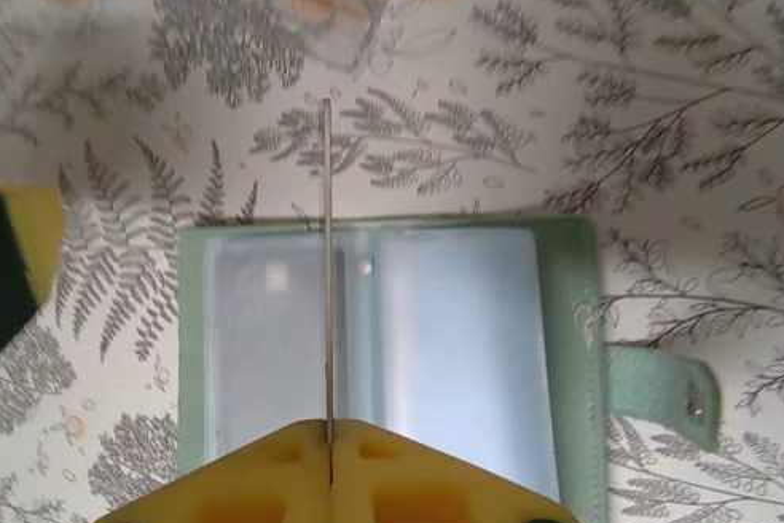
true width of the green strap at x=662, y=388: 2.1 centimetres
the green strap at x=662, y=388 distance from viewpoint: 18.4 centimetres
